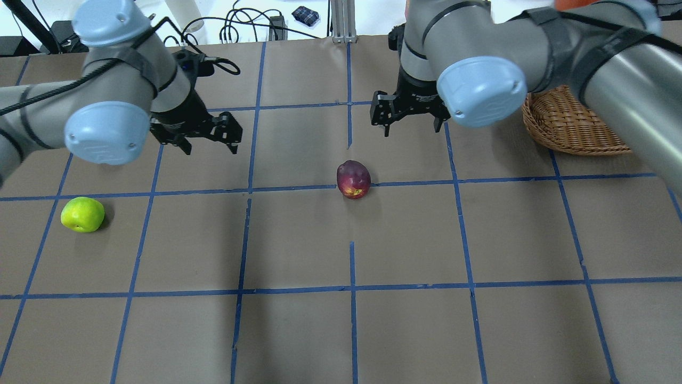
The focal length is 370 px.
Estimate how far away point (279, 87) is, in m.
1.02
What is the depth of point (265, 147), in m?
0.94
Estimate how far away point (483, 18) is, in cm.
37.7
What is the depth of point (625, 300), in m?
0.75
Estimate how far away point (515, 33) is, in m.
0.36
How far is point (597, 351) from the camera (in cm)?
71.5
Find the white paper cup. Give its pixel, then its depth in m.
(185, 12), 1.168 m
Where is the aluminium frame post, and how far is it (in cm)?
(343, 29), 102.6 cm
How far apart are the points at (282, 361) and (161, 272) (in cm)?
33.4
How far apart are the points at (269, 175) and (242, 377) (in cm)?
44.1
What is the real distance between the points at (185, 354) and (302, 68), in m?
0.76
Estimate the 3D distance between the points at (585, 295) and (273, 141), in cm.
77.5
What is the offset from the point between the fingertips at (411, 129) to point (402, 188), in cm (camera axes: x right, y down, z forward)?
1.4, 10.4, 19.0
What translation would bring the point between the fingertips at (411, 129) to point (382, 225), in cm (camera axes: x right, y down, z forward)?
-3.5, 18.9, 15.8
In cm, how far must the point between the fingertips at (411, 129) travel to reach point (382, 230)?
25.3
